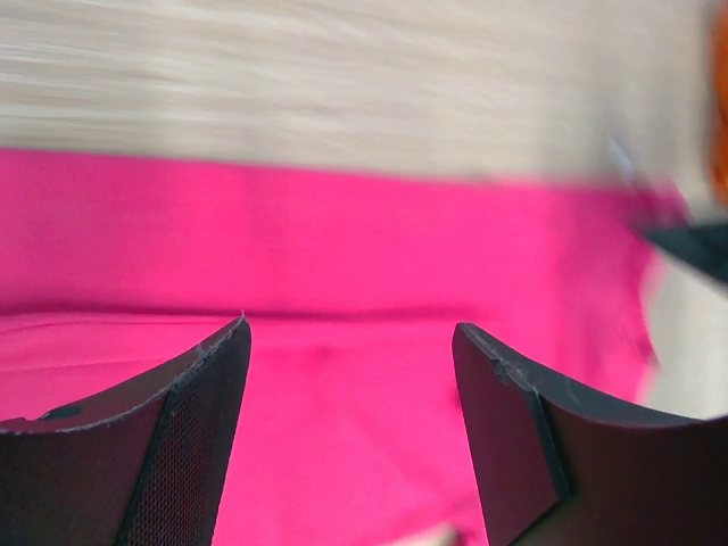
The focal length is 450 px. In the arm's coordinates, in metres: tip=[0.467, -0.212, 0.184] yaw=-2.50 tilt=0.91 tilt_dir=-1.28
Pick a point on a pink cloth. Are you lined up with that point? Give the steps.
Pink cloth: at (130, 256)
Spot straight below the gripper: (256, 293)
Gap right in the image: about -0.075 m
Gap up in the image: about 0.025 m
Image right, in the arm's axes = (cos(yaw), sin(yaw)) = (cos(-2.50), sin(-2.50)) = (-0.801, -0.598)
Image up, in the arm's axes = (-sin(yaw), cos(yaw)) = (0.598, -0.801)
Move = gap right * image right + gap up * image up = -0.075 * (-0.801, -0.598) + 0.025 * (0.598, -0.801) = (0.075, 0.025) m
New position = tip + move = (0.467, -0.212) + (0.075, 0.025) = (0.542, -0.187) m
Length of the move = sqrt(0.075^2 + 0.025^2) = 0.079 m
Lined up (within 0.02 m)? 0.079 >= 0.02, so no
